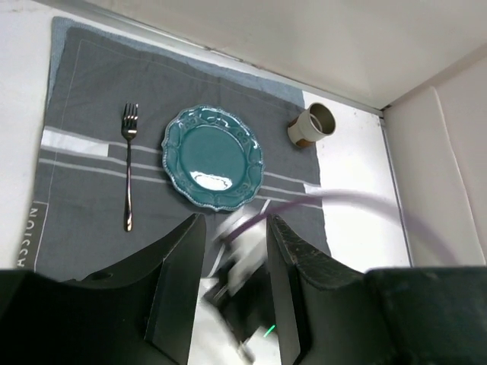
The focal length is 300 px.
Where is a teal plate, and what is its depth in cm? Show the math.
Location: (211, 152)
Edges: (173, 120), (252, 199)
Size in pixels = √((252 − 173)² + (199 − 120)²) = 112 px
True size ≈ 20.1 cm
Distance = focal length × true size / size in pixels = 300 × 20.1 / 112 = 53.8 cm
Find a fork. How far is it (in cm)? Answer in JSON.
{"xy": [129, 122], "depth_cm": 49.2}
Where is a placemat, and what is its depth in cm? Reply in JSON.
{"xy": [77, 237], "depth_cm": 41.3}
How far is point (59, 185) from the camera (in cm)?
41.8
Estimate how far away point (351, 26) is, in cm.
62.9
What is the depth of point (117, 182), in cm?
45.9
